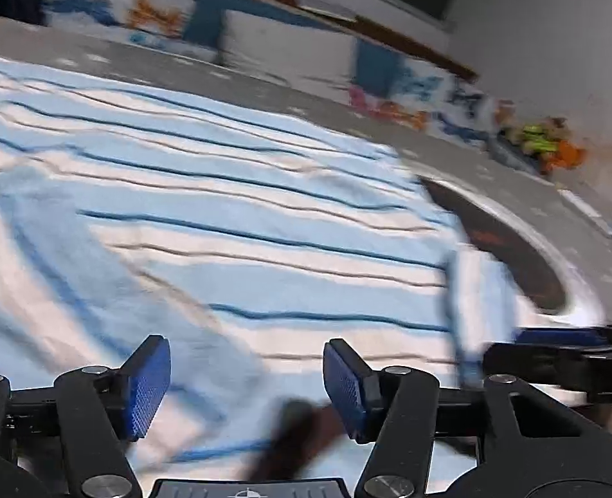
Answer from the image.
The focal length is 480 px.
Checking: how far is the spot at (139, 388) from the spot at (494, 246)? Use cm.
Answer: Looks like 42.9 cm.
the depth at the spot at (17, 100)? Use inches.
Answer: 10.8 in, roughly.
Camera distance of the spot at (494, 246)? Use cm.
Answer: The spot at (494, 246) sits about 46.4 cm away.
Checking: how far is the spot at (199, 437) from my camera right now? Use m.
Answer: The spot at (199, 437) sits about 0.143 m away.
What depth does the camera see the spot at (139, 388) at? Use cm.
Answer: Depth: 10.2 cm.
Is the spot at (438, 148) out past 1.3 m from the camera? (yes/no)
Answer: no
